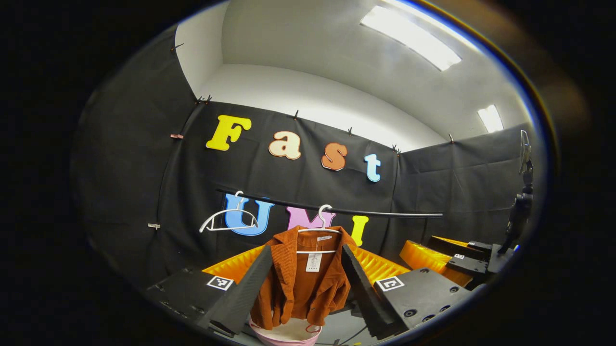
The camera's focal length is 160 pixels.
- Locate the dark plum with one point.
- I can't find the dark plum in this picture.
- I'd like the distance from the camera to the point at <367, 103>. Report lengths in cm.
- 192.9 cm.
